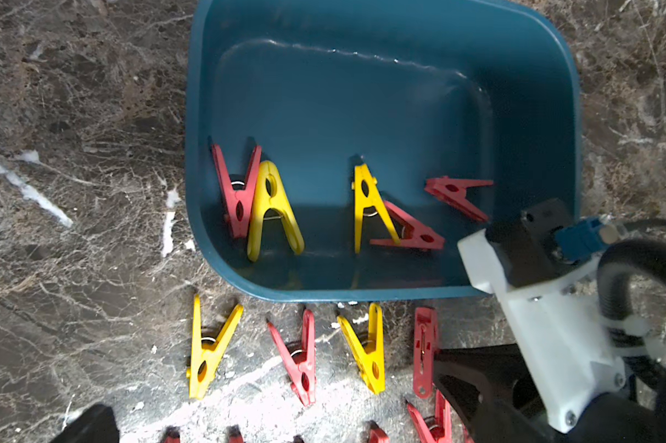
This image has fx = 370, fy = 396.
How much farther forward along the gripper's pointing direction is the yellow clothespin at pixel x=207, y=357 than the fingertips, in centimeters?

9.7

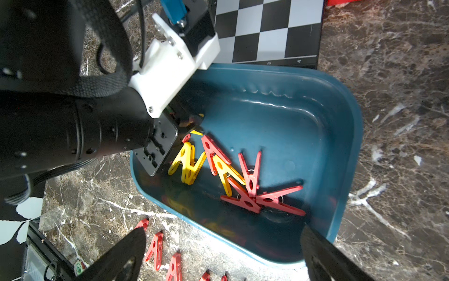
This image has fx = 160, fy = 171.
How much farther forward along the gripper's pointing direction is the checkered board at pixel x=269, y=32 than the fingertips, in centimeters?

15.9

